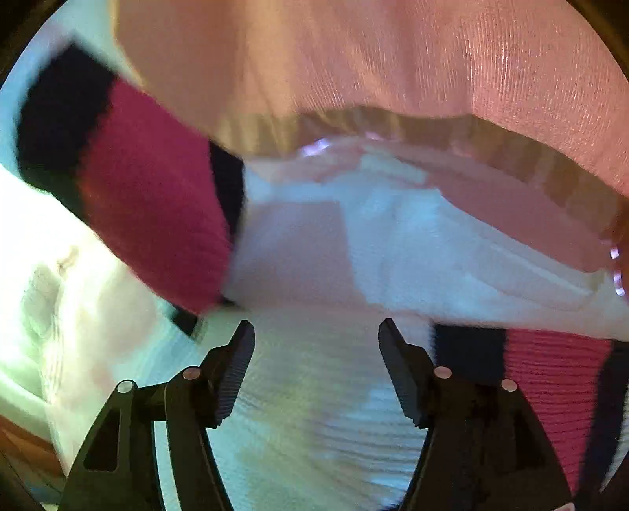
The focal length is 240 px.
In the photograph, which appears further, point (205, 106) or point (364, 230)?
point (205, 106)

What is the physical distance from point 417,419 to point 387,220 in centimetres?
15.4

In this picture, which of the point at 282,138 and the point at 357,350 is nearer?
the point at 357,350

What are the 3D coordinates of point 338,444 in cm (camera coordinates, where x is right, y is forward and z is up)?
(1.3, 10.4, -9.9)

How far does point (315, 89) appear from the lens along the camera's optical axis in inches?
8.25

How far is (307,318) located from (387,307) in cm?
5.1

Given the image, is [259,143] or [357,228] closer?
[357,228]

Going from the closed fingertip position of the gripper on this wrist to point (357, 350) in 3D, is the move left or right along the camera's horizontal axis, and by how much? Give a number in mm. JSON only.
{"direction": "right", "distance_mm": 24}

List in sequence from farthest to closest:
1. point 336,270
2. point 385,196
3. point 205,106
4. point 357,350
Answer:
point 205,106, point 385,196, point 336,270, point 357,350

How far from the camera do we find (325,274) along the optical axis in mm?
172

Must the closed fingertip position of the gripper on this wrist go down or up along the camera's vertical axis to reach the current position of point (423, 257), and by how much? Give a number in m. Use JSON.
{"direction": "up", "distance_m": 0.040}

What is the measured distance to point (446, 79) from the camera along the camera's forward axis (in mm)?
146

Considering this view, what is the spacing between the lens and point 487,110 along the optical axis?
0.485ft

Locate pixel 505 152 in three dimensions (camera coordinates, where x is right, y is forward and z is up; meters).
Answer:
(0.193, 0.171, 0.111)

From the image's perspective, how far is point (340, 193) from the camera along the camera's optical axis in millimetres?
219

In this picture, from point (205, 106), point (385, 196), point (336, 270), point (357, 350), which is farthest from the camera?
point (205, 106)

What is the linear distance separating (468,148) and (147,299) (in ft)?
1.21

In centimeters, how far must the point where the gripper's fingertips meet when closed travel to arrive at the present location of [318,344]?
1.9

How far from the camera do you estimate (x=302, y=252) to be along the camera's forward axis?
189 millimetres

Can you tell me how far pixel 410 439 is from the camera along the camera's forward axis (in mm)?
97

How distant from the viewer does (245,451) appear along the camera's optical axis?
0.11 m

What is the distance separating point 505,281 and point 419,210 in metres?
0.09

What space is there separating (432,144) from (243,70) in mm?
236

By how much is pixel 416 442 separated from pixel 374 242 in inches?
5.48

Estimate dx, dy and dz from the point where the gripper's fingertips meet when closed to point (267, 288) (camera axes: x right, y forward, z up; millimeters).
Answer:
(-36, 47, 17)

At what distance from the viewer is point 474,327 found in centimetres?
12.4

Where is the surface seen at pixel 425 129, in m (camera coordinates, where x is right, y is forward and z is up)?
(0.115, 0.209, 0.139)
